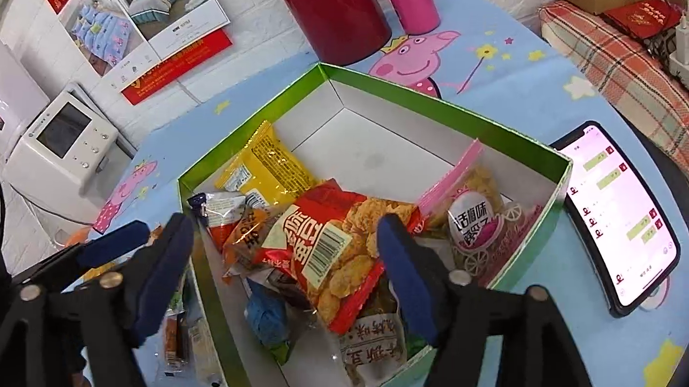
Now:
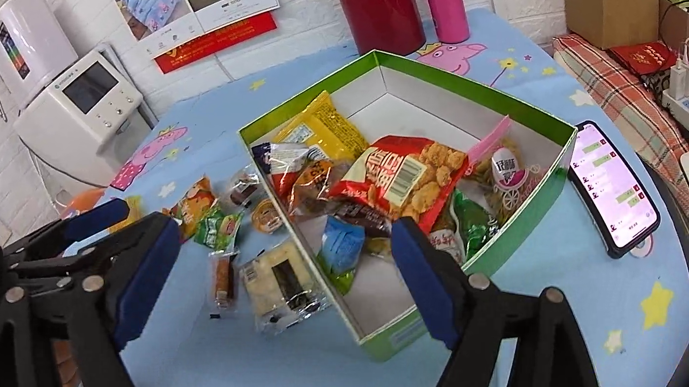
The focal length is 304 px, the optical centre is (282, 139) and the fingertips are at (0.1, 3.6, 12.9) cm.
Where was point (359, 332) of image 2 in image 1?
out of view
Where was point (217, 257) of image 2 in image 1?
[165, 316]
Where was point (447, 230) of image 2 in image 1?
[380, 315]
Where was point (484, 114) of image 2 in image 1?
[451, 135]
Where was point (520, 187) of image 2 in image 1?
[490, 246]
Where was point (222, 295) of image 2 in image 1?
[171, 356]
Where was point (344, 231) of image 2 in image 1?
[262, 309]
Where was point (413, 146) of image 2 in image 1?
[337, 207]
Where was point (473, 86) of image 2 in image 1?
[432, 103]
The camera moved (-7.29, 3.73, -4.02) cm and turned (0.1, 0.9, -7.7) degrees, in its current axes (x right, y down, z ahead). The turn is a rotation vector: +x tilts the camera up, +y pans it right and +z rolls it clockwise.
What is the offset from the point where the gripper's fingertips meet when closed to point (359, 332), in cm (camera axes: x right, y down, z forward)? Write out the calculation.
Same point in image 1: out of view, so can't triangulate
Depth: about 13.2 cm
Right of the camera: about 4.0 cm
Down from the camera: about 10.1 cm
From the fingertips = (right, down, depth) - fingertips = (4.0, 10.1, 13.2) - (0.1, 3.6, 12.9) = (3.9, 6.5, 0.3) cm
If I closed now, would that point be between the fingertips? no
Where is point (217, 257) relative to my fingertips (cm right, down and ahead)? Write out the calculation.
Same point in image 1: (165, 316)
Lens distortion: too large to triangulate
Depth: about 27.5 cm
Right of the camera: about -6.4 cm
Down from the camera: about 11.5 cm
From the fingertips = (right, down, depth) - fingertips = (-6.4, 11.5, 27.5) - (0.1, 3.6, 12.9) = (-6.5, 7.9, 14.6) cm
If I closed now, would that point be between the fingertips? no
